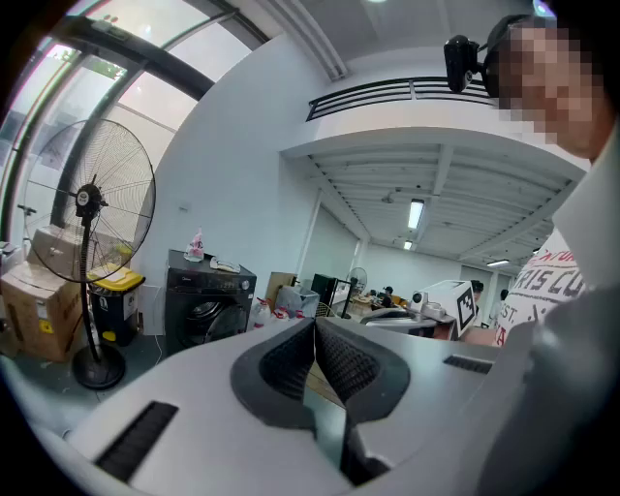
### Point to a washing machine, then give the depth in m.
x=205, y=305, 0.75 m

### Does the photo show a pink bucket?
no

